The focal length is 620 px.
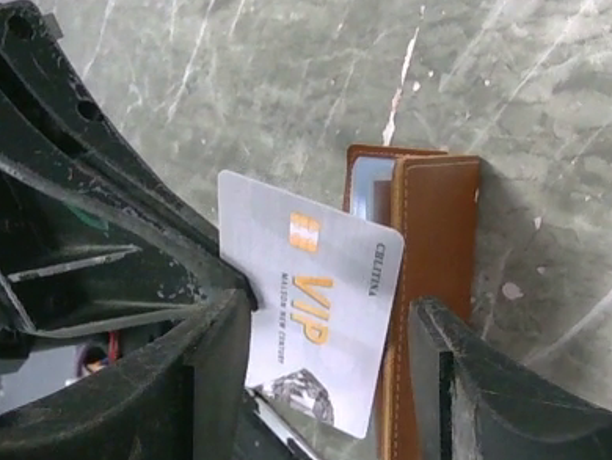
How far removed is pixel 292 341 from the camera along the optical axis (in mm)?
187

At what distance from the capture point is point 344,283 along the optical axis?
0.541 feet

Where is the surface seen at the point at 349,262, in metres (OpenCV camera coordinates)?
(0.011, 0.009, 0.160)

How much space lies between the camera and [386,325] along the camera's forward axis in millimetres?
165

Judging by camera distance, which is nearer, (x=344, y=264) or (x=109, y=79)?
(x=344, y=264)

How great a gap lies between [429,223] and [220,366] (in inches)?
4.14

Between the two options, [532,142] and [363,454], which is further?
[363,454]

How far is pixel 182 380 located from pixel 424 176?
0.402ft

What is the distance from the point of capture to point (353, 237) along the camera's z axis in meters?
0.16

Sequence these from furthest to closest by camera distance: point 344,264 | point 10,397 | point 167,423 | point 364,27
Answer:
point 10,397, point 364,27, point 344,264, point 167,423

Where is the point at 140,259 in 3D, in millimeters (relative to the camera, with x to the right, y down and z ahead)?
(-50, 9, 191)

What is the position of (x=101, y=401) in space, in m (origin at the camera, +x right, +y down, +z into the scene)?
(-0.027, 0.023, 0.085)

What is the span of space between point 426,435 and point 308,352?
6.6 cm

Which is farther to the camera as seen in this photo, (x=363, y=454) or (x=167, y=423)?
(x=363, y=454)

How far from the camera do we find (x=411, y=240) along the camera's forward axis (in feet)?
0.64

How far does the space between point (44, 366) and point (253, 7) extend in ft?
1.53

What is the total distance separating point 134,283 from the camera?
0.648 ft

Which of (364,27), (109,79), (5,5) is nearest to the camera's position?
(5,5)

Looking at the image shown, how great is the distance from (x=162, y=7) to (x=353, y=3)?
19.1 centimetres

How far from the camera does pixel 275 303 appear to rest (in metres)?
0.18

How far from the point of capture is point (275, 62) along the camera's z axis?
338 mm

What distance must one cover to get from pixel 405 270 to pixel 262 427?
205 millimetres

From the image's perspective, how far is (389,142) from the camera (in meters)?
0.28
